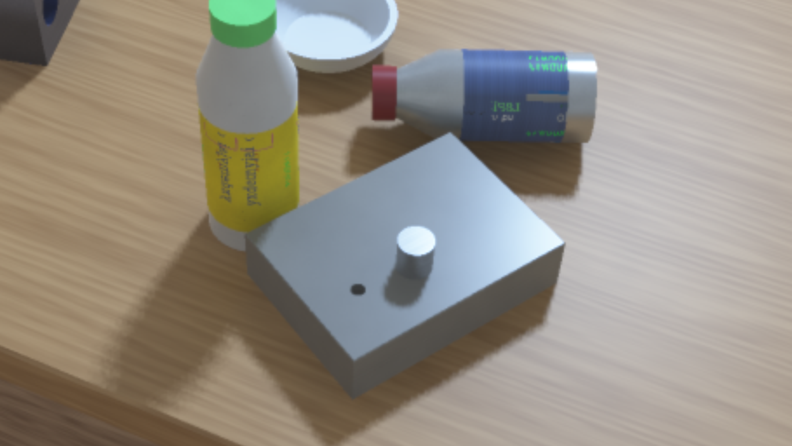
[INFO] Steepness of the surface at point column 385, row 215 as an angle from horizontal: 0°
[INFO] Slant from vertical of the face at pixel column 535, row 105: 32°
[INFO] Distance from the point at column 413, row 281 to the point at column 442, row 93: 122 millimetres
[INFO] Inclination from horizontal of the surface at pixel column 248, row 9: 0°
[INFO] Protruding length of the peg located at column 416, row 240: 18 millimetres
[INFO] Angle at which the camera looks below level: 48°
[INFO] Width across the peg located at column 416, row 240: 18 millimetres
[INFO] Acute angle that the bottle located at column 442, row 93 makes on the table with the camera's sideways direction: 1°
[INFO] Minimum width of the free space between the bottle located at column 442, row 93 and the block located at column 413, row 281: 11 millimetres
